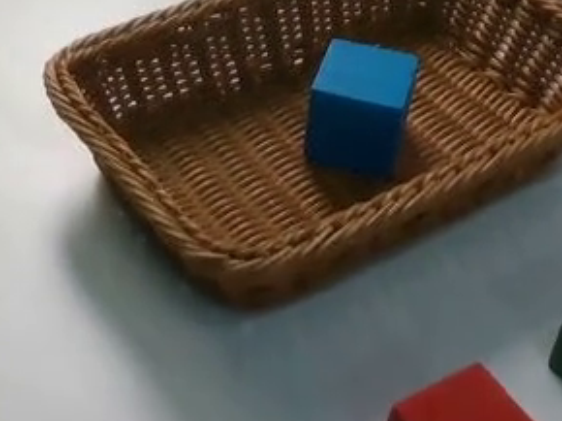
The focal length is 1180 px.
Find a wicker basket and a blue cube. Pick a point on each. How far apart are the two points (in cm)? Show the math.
Wicker basket: at (185, 97), depth ≈ 69.2 cm
Blue cube: at (365, 82), depth ≈ 63.0 cm
Difference across the image ≈ 9.7 cm
Depth difference = 69.2 − 63.0 = 6.2 cm
Straight-line distance = √(difference across the image² + depth difference²) = √(9.7² + 6.2²) = 11.5 cm
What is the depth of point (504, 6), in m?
0.710
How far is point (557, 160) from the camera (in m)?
0.690
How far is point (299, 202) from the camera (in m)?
0.639
